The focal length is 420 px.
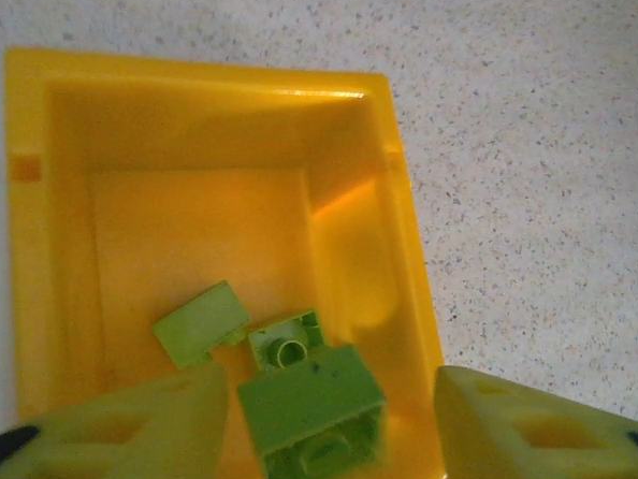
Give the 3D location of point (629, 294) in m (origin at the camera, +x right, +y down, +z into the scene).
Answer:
(0.223, 0.040, 0.295)

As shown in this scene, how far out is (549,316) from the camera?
26.4cm

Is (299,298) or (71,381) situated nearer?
(71,381)

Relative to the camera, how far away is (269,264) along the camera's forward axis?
0.20m

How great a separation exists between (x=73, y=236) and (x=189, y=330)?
0.170ft

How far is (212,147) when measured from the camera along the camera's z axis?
17.1 cm

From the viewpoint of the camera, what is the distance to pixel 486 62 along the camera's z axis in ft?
0.94

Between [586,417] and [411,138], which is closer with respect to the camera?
[586,417]

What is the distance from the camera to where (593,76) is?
0.33m

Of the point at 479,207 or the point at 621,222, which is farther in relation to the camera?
the point at 621,222

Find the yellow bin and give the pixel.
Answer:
(405, 245)

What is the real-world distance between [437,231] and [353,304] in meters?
0.09

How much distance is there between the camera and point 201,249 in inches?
7.57

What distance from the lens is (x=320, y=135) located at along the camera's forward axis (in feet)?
0.58

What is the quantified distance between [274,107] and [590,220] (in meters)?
0.26

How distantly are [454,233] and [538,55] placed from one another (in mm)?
169

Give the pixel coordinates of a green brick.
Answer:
(308, 410)

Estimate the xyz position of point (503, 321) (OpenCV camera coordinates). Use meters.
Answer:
(0.111, 0.050, 0.250)

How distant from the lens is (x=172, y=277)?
186 millimetres
